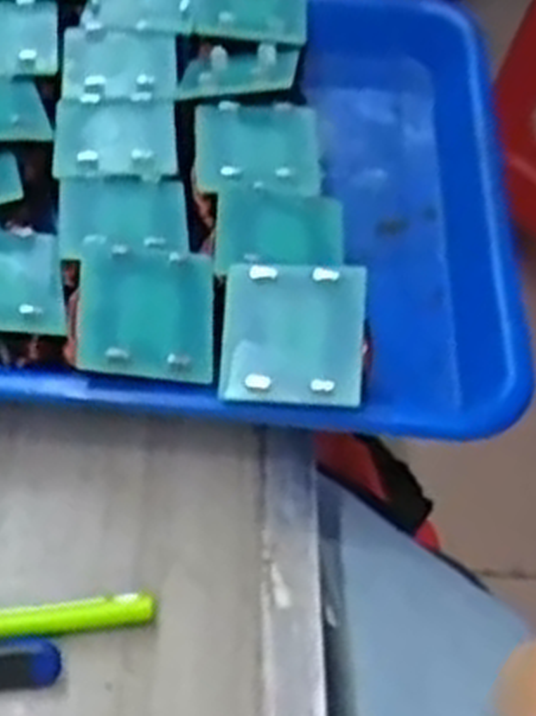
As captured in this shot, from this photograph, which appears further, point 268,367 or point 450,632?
point 450,632

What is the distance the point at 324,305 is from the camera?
39.1 cm

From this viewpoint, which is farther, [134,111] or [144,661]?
[134,111]

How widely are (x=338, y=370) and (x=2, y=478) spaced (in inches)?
4.74

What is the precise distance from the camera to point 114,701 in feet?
1.151

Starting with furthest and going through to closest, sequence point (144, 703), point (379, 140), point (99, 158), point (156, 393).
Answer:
point (379, 140)
point (99, 158)
point (156, 393)
point (144, 703)

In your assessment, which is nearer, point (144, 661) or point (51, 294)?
point (144, 661)

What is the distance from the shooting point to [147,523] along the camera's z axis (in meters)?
0.395

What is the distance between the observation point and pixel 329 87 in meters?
0.556

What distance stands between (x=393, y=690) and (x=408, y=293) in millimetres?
149

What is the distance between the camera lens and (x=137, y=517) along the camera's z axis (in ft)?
1.300

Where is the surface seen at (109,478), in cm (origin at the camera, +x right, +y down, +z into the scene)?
(-5.5, 4.1, 40.6)

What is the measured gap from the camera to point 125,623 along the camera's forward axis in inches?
14.17

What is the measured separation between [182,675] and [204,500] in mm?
64

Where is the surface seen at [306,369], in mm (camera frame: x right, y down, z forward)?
(12, 4, 381)

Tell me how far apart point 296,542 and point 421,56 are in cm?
27.3

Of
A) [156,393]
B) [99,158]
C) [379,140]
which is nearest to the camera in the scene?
[156,393]

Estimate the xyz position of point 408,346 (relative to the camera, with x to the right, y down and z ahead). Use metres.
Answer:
(0.051, -0.004, 0.440)

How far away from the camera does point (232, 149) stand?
0.448 meters

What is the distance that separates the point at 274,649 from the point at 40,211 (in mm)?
173

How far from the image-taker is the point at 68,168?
43.6 cm

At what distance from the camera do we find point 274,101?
18.47 inches

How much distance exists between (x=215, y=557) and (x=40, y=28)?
9.46 inches
